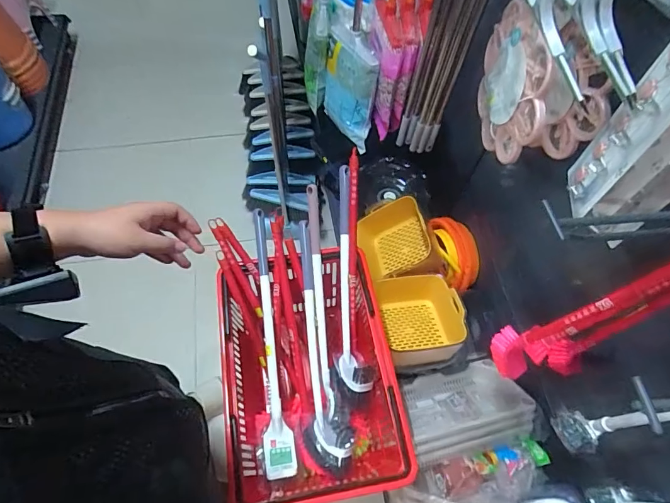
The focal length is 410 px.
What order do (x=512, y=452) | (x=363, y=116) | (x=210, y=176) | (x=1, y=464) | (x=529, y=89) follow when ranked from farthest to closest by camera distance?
(x=210, y=176) > (x=363, y=116) > (x=512, y=452) > (x=529, y=89) > (x=1, y=464)

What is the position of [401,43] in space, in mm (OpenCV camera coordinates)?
(174, -545, 1076)

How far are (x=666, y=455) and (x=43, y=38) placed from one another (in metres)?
2.491

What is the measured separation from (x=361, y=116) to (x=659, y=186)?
35.79 inches

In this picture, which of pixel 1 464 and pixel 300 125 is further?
pixel 300 125

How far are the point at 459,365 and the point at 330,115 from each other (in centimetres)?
90.6

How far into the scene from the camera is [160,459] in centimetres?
34.7

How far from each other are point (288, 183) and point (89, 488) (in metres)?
1.434

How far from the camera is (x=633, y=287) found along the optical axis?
1.883 ft

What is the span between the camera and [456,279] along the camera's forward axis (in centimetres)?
128.2

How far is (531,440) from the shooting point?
104.6cm

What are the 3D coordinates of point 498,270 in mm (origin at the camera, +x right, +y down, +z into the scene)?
(485, 57, 1221)

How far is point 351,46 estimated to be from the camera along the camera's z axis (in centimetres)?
124.8

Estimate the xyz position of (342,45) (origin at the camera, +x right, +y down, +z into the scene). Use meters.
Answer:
(0.024, -0.628, 1.252)

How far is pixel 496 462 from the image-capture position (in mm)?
1081

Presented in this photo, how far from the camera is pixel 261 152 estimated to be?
160.8 cm

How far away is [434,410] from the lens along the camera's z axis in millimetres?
1092

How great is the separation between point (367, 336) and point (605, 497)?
1.609 feet

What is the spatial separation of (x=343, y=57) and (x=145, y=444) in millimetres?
1221

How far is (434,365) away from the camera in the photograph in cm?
108.8

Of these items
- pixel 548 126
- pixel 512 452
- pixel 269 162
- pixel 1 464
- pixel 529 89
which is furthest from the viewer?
pixel 269 162

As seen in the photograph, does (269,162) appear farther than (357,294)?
Yes

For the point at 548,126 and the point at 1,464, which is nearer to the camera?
the point at 1,464
